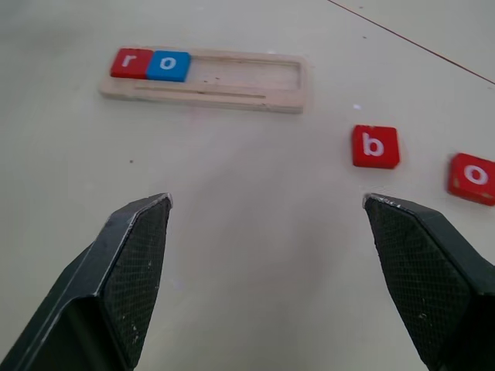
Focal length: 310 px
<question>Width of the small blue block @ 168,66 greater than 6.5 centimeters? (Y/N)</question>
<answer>N</answer>
